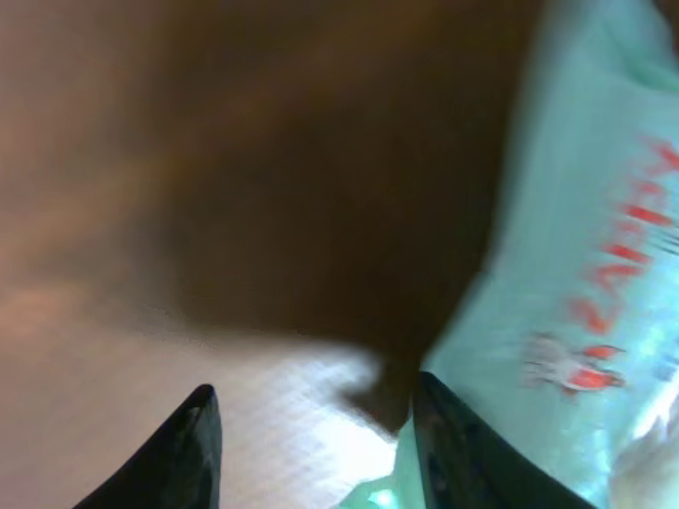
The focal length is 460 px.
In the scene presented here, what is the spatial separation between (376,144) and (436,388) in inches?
2.12

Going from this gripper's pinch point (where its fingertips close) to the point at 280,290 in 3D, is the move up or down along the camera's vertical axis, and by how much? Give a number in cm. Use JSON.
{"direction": "up", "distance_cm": 2.6}

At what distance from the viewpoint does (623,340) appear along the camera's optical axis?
10.1 cm

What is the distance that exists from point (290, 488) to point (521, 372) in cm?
6.7

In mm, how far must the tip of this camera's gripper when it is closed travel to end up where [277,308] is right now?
29

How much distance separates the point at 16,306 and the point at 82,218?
3.2 centimetres

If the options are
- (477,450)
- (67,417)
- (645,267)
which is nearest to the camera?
(477,450)

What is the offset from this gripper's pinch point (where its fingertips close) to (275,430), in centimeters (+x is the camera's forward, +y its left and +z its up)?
(2.5, 1.0, -1.2)

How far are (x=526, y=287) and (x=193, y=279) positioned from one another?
79 mm

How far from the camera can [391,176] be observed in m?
0.106

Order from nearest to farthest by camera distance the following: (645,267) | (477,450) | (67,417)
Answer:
(477,450), (645,267), (67,417)

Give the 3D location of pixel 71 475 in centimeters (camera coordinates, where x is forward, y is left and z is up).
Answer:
(12.4, 7.6, -6.3)

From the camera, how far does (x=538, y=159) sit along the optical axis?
10.2cm

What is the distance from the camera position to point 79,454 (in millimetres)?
123

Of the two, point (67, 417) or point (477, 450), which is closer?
point (477, 450)

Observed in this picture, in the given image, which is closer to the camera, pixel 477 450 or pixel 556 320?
pixel 477 450

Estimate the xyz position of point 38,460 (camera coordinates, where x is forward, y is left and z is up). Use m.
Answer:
(0.123, 0.085, -0.058)

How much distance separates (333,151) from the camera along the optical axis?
0.106 m

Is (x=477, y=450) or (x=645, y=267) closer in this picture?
(x=477, y=450)

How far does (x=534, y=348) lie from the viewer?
0.346 feet

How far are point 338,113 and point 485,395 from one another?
0.073 metres

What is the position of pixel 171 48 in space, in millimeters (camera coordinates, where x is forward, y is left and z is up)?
(102, 38, 47)

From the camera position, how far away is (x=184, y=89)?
10.4cm

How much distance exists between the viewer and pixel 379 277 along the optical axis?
4.36 inches

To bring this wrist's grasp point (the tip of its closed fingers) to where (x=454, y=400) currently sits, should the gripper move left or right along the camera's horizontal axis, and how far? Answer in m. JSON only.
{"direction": "right", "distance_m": 0.028}

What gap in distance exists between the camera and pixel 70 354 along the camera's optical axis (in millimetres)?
117

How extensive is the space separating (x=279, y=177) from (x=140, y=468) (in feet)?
0.220
